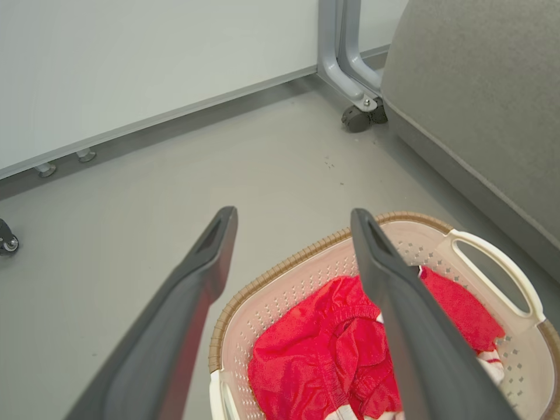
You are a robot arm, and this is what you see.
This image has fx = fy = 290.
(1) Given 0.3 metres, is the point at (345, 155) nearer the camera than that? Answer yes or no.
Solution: no
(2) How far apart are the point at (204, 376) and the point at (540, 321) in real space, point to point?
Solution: approximately 0.384 metres
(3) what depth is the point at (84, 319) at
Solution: approximately 0.439 metres
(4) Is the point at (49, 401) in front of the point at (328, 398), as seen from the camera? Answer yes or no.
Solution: no
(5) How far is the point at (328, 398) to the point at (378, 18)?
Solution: approximately 0.788 metres
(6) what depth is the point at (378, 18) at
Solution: approximately 0.671 metres
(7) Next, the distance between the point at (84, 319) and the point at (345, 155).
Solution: approximately 0.549 metres
